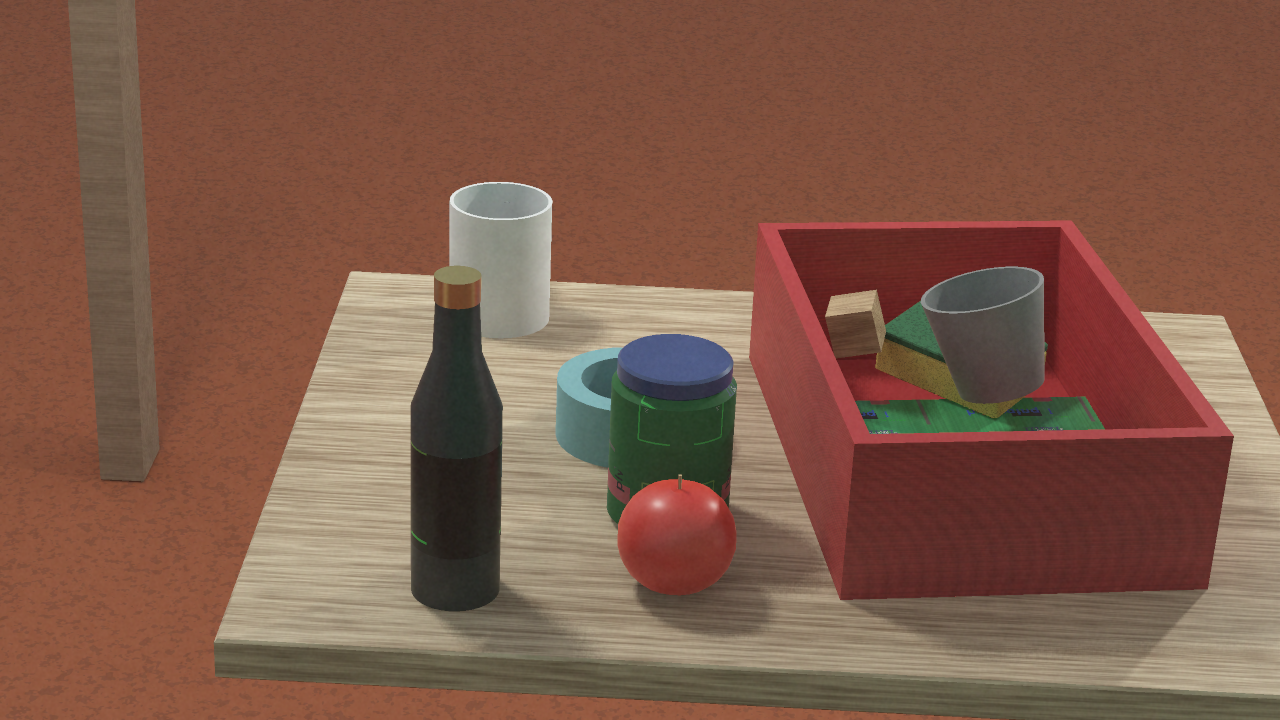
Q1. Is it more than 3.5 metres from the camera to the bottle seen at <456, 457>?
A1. no

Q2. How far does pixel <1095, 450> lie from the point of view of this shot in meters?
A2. 1.55 metres

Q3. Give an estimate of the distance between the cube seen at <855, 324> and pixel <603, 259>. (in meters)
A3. 2.19 metres

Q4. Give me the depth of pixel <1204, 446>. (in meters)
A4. 1.56 metres

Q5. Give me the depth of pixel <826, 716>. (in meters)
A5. 2.71 metres

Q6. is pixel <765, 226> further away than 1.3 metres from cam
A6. yes

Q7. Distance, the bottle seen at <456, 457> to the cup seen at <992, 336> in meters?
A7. 0.40 metres

